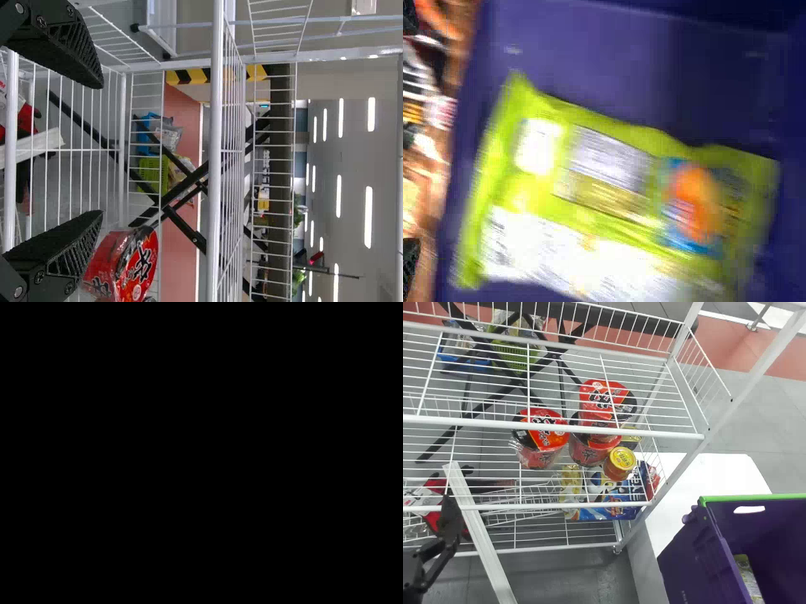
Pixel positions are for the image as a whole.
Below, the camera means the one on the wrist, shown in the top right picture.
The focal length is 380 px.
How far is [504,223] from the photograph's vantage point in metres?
0.272

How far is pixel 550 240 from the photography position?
277mm

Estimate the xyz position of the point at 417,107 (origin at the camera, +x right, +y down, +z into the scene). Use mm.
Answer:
(-144, -33, 281)

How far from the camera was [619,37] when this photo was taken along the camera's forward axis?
1.161 ft

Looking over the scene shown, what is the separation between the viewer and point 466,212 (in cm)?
33.1

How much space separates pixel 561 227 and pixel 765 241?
170 millimetres

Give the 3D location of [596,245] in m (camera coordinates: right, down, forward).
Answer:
(-0.006, 0.070, 0.282)

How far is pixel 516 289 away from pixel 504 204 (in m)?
0.100

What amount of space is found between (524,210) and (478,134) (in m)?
0.102

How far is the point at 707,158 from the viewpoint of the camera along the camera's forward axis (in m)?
0.323

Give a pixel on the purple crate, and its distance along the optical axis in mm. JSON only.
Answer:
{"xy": [597, 31], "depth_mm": 353}

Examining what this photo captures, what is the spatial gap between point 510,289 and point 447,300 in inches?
2.14

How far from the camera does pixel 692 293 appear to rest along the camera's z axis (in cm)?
29.8

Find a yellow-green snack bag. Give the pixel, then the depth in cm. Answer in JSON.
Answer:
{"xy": [617, 215], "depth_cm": 28.6}

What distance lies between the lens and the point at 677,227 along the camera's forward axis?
11.58 inches

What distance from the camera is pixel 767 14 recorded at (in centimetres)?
34.3
